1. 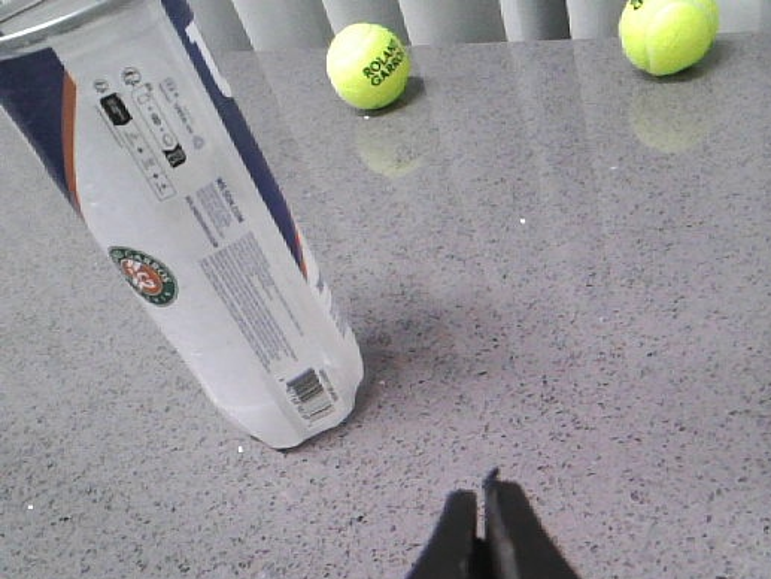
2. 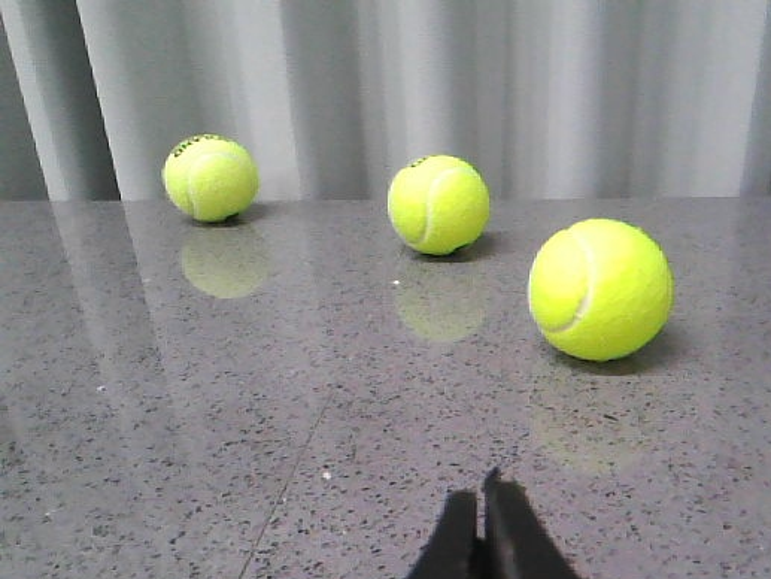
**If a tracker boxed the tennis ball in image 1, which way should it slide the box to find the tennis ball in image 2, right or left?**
Right.

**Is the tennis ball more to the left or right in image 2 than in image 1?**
Right.

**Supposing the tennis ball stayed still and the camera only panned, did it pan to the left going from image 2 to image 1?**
No.

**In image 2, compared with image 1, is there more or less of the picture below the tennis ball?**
Less.

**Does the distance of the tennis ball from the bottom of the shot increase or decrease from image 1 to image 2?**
Decrease.

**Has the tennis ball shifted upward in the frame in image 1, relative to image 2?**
Yes.

